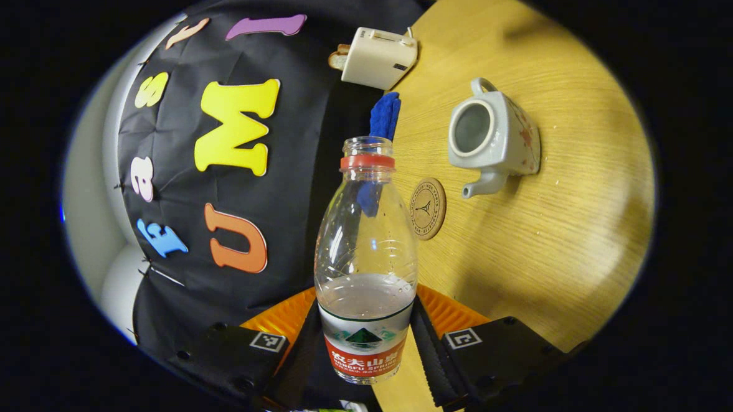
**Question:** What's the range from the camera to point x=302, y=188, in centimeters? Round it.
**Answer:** about 59 cm

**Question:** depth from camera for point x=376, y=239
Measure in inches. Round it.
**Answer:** about 4 in

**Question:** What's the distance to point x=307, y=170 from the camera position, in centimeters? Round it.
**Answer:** about 58 cm

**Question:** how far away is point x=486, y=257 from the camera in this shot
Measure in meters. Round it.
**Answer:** about 0.17 m

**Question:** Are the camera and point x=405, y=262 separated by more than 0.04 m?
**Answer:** yes

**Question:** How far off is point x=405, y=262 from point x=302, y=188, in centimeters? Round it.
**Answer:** about 55 cm

